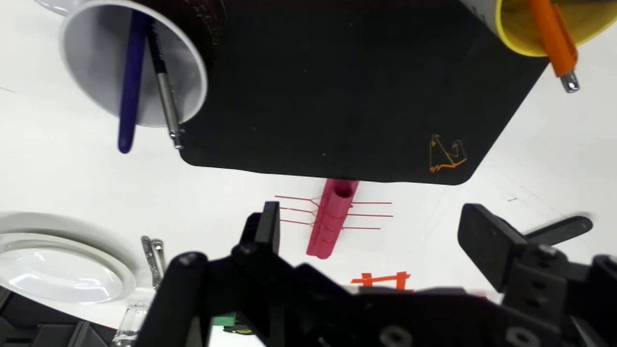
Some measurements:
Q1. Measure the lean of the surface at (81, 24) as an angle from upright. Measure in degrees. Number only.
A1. 7

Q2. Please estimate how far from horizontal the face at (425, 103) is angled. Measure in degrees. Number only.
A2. 1

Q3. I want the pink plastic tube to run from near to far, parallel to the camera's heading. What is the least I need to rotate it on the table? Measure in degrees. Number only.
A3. 12

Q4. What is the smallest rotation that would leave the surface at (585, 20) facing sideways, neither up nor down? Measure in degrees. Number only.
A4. 2

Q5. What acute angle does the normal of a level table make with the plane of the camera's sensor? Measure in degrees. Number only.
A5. 45

